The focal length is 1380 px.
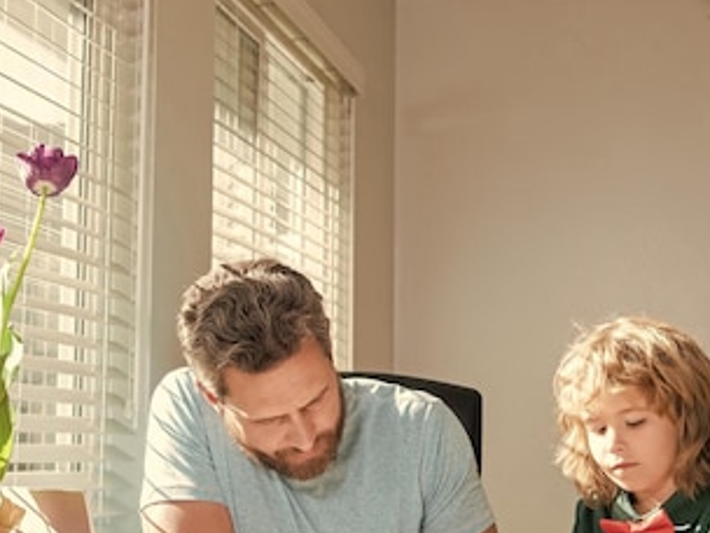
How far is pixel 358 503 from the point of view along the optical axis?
2.04 m

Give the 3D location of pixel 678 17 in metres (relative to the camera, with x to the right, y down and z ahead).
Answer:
(1.02, -0.78, 4.31)

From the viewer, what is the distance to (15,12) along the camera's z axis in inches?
84.7

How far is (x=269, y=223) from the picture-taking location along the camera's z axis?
331cm

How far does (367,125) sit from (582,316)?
896mm

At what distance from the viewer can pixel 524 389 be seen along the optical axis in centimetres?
429

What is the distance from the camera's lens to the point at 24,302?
6.77 feet

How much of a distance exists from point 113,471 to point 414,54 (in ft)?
8.16

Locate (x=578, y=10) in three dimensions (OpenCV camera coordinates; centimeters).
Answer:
(71, -82, 439)

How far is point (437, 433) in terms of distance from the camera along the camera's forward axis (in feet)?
6.84

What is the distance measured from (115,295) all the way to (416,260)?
2.13 m

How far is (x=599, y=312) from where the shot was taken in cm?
426

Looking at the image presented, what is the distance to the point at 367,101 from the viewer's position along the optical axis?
415 centimetres

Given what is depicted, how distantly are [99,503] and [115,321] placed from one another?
1.01 ft

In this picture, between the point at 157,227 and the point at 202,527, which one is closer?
the point at 202,527

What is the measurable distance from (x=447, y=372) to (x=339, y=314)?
0.62 meters

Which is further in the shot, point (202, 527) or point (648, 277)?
point (648, 277)

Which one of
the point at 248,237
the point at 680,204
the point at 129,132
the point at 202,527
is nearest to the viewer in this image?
the point at 202,527

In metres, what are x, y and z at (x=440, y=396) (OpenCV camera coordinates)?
(0.17, 0.25, 2.70)

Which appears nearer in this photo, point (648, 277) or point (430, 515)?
point (430, 515)

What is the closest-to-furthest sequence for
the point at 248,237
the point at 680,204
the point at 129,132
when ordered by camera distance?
the point at 129,132
the point at 248,237
the point at 680,204

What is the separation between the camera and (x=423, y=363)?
4.38 meters

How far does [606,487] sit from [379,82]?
243 cm
